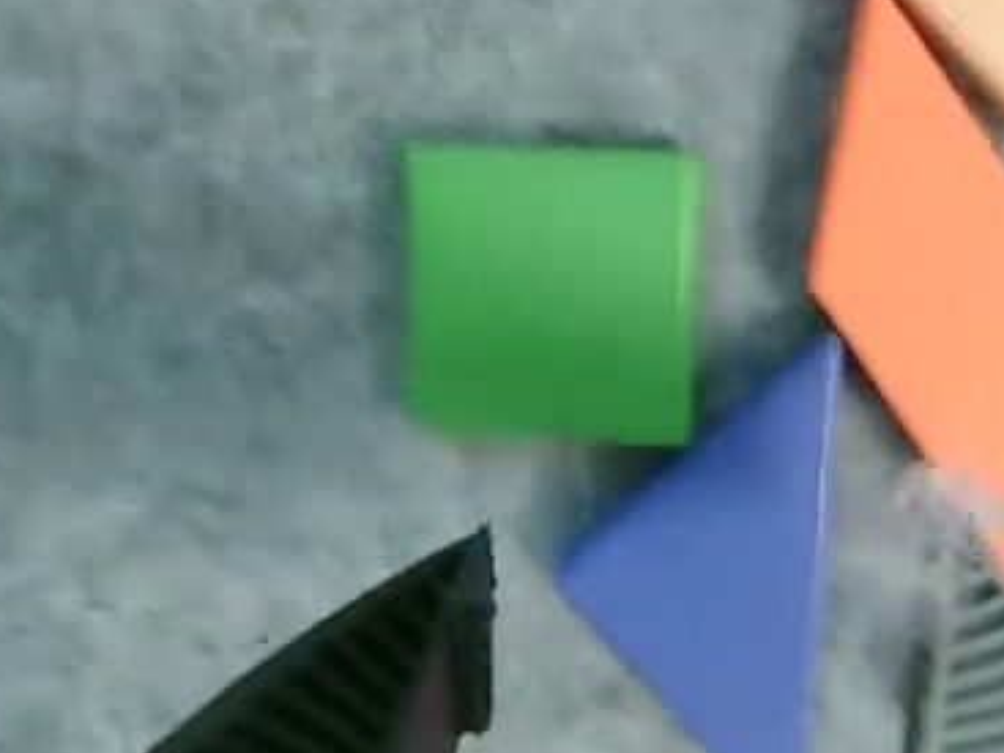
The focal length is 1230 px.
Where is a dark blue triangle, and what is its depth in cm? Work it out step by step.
Location: (729, 570)
Edges: (562, 564), (824, 587)
Span in pixels = √((824 - 562)² + (587 - 564)²) = 263 px
Real span ≈ 3.3 cm
Depth = focal length · real span / span in pixels = 1230 · 3.3 / 263 = 15.4 cm
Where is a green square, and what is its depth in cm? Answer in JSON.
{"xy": [551, 291], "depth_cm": 15.0}
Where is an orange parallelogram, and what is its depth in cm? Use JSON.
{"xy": [961, 305], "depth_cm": 14.4}
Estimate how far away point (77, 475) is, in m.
0.17
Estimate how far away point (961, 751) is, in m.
0.09
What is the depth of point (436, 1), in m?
0.15
